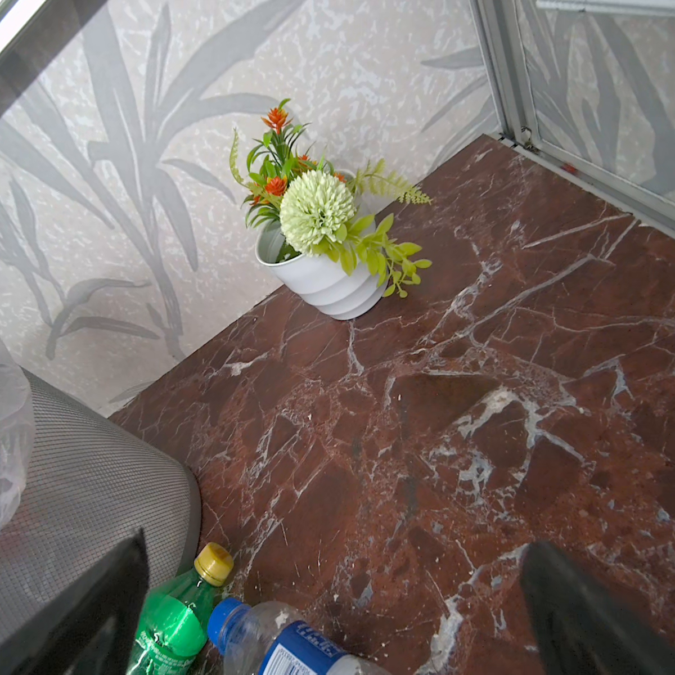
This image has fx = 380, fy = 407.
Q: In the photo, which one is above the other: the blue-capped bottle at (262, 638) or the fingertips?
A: In the photo, the fingertips are above the blue-capped bottle at (262, 638).
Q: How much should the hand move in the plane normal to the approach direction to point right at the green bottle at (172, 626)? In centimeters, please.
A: Go 12.1 centimeters left and 23.6 centimeters down.
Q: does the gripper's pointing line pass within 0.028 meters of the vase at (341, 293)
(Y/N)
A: N
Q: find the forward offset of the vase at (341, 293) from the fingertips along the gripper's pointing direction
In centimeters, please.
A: 32.1 centimeters ahead.
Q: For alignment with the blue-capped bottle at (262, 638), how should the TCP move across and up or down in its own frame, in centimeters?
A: Move 4.1 centimeters left and 18.2 centimeters down.
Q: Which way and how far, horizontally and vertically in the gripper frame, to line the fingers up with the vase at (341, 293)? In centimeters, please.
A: It's 1.7 centimeters right and 5.3 centimeters down.
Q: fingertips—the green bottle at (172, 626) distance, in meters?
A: Around 0.288 meters to the green bottle at (172, 626).
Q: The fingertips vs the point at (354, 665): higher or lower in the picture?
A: In the picture, the fingertips appear higher than the point at (354, 665).
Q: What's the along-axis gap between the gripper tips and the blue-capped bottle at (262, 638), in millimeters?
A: That'd be 76 millimeters.
